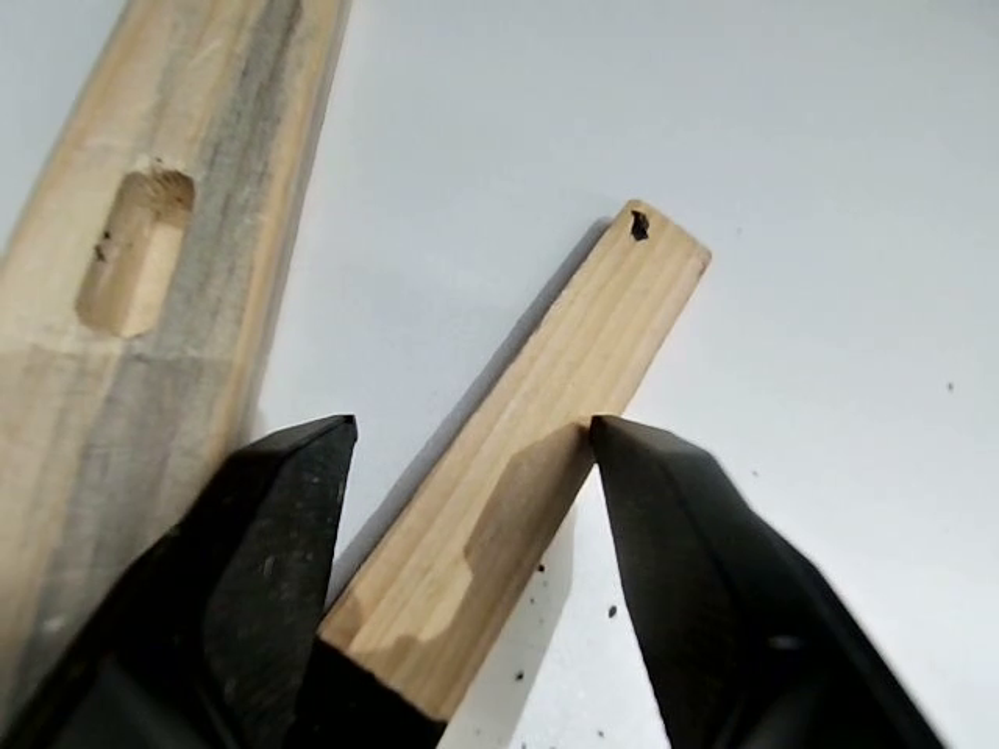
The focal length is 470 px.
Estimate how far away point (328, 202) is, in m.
0.132
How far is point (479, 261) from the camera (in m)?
0.133
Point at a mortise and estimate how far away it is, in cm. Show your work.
Location: (136, 250)
Edge pixels: (100, 238), (176, 263)
Size in pixels = √((176 - 100)² + (263 - 238)²) = 80 px
True size ≈ 1.6 cm
Distance from the camera = focal length · true size / size in pixels = 470 · 1.6 / 80 = 9.4 cm
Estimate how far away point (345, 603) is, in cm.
8.9
